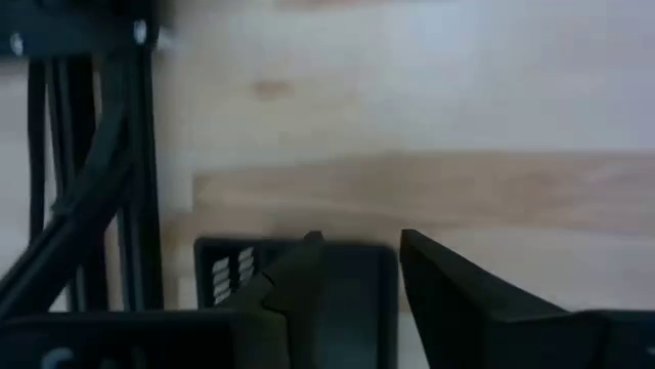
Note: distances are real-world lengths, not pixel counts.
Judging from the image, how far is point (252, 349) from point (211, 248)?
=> ~161 mm
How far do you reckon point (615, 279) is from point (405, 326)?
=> ~126 mm
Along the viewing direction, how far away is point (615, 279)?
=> ~190 mm
